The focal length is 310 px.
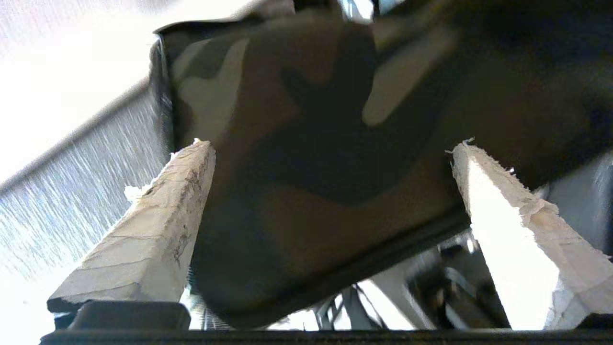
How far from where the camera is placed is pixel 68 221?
64.9 cm

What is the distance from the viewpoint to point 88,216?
2.144 ft

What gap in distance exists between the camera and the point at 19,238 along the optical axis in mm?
642

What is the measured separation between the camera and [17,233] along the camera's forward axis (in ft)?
2.098

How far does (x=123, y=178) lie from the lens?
64.0 centimetres

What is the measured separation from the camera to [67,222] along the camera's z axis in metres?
0.650

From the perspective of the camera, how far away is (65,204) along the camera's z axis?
639mm

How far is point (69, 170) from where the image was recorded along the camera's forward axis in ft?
2.023

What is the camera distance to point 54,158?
0.606 meters
